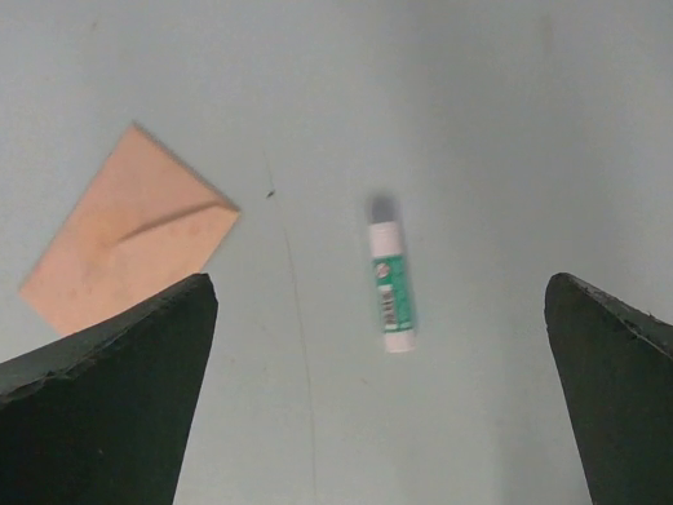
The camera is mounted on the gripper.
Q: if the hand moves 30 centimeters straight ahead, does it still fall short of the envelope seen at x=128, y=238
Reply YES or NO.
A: NO.
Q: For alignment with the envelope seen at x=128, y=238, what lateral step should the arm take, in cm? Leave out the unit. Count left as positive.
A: 18
